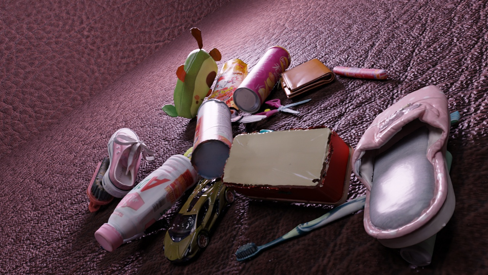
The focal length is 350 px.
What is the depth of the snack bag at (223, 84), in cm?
94.9
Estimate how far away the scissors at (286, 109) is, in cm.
73.4
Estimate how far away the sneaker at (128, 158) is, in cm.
82.1
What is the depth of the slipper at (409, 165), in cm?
39.4
